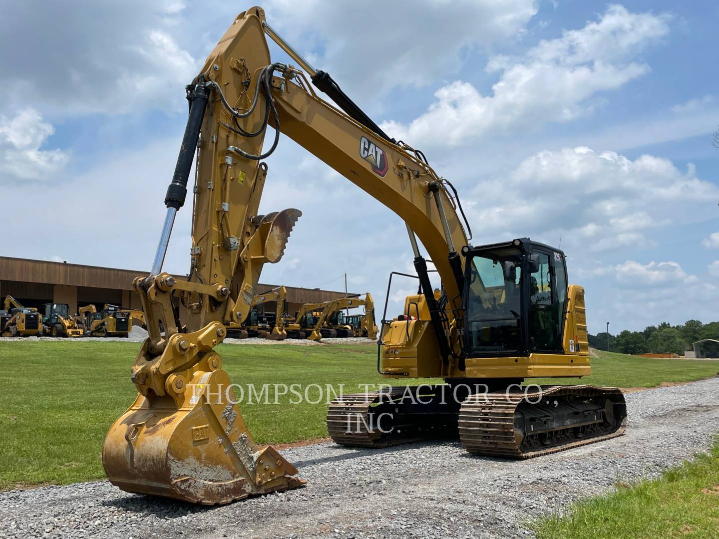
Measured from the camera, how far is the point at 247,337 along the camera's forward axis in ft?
180

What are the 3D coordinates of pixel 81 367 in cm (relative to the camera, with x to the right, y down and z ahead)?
(-1238, 435, 2870)

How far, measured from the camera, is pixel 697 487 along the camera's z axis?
702 centimetres

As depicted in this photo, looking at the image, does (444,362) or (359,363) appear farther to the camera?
(359,363)

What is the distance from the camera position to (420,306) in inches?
470

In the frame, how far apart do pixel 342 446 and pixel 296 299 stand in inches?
2350

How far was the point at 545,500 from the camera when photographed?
650 centimetres

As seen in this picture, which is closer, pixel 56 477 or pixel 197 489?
pixel 197 489

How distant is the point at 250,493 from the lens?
6672 millimetres

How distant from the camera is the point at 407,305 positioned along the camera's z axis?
39.5 feet

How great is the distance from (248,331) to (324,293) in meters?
20.4

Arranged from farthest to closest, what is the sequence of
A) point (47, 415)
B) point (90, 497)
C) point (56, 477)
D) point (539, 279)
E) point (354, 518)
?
point (47, 415) → point (539, 279) → point (56, 477) → point (90, 497) → point (354, 518)

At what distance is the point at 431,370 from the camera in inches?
442

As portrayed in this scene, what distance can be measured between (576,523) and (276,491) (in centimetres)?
312

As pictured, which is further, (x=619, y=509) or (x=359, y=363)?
(x=359, y=363)

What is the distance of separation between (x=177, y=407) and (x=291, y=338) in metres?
50.1

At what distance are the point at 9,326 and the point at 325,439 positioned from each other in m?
39.0

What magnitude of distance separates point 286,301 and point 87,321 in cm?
2512

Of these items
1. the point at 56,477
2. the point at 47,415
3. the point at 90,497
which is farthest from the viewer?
the point at 47,415

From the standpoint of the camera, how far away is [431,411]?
11.1 meters

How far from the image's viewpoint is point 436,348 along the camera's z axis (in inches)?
448

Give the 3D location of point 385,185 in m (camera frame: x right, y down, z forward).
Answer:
(0.40, -1.28, 9.84)

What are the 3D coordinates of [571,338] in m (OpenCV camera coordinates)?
(3.64, 1.18, 11.03)
